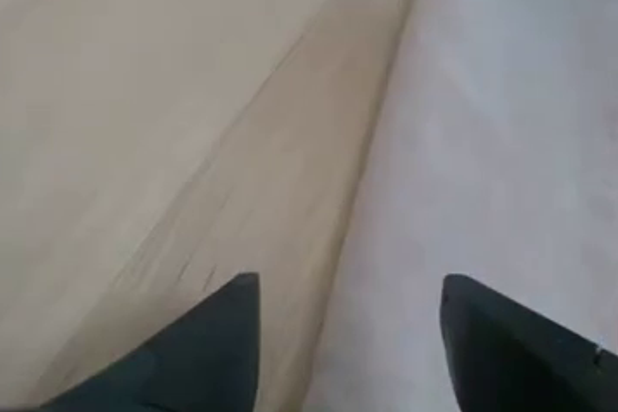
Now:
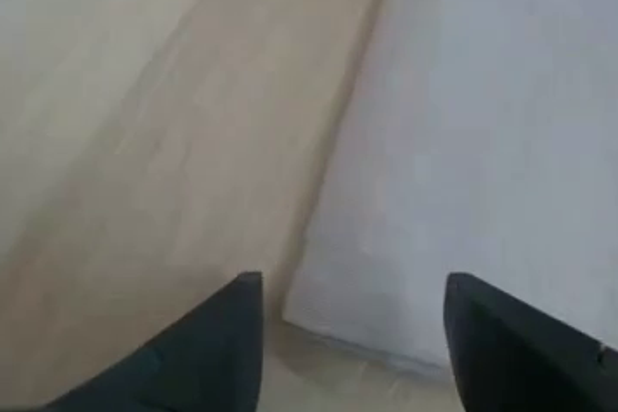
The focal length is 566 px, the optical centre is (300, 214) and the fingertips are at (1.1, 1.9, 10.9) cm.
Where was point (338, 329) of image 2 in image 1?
out of view
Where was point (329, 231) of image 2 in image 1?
[336, 345]
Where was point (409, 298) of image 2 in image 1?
out of view
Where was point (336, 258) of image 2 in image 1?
[342, 378]
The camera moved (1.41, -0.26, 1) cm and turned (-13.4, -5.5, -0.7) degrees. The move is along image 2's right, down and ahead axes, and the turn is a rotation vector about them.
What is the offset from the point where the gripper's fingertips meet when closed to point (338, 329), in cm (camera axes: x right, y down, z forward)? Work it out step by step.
Match in image 1: out of view, so can't triangulate
Depth ≈ 11.7 cm
Right of the camera = (x - centre x) × depth / focal length = (338 - 300) × 11.7 / 566 = 0.8 cm
Down from the camera = (y - centre y) × depth / focal length = (329 - 214) × 11.7 / 566 = 2.4 cm
From the fingertips = (right, down, depth) - fingertips = (0.8, 2.4, 11.7) - (1.1, 1.9, 10.9) = (-0.3, 0.5, 0.8) cm
Would closing now pinch that exact spot? maybe
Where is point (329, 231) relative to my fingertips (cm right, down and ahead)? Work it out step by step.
Match in image 1: (336, 345)
Lens distortion: small
With the camera's turn undone = (336, 345) rotated by (13.4, 5.5, 0.7) degrees = (389, 212)
Parallax in x = 389 - 329 = 60 px
Pixels from centre = 389 - 300 = 89 px
Depth = (focal length × move right - pixels from centre × move ahead) / parallax = (566 × 1.41 - 89 × 1) / 60 = (798.06 - 89) / 60 = 709.06 / 60 = 11.8 cm
Right of the camera = (x - centre x) × depth / focal length = (329 - 300) × 11.8 / 566 = 0.6 cm
Down from the camera = (y - centre y) × depth / focal length = (231 - 214) × 11.8 / 566 = 0.4 cm
From the fingertips = (right, down, depth) - fingertips = (0.6, 0.4, 11.8) - (1.1, 1.9, 10.9) = (-0.5, -1.5, 0.9) cm
Would closing now pinch that exact spot? maybe
